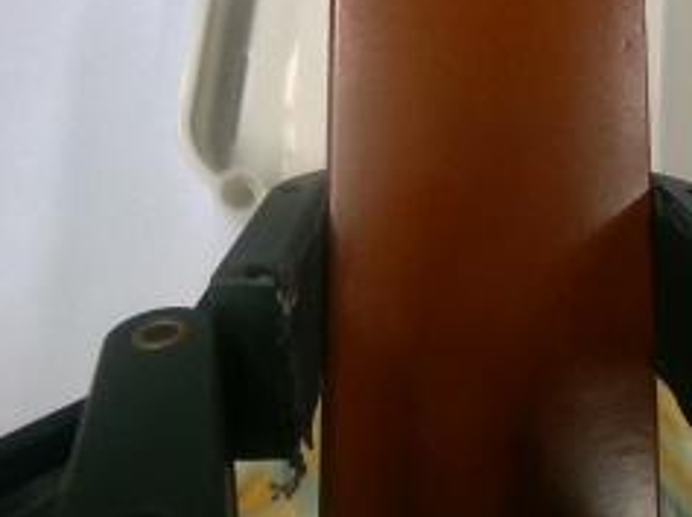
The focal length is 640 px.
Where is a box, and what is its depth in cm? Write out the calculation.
Pixel: (486, 179)
Edges: (331, 192), (649, 192)
Span in pixels = 649 - 331 = 318 px
True span ~ 4.1 cm
Depth = focal length * true span / span in pixels = 640 * 4.1 / 318 = 8.3 cm
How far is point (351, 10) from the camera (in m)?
0.083
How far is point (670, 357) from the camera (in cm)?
8.0
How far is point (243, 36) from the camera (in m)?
0.253
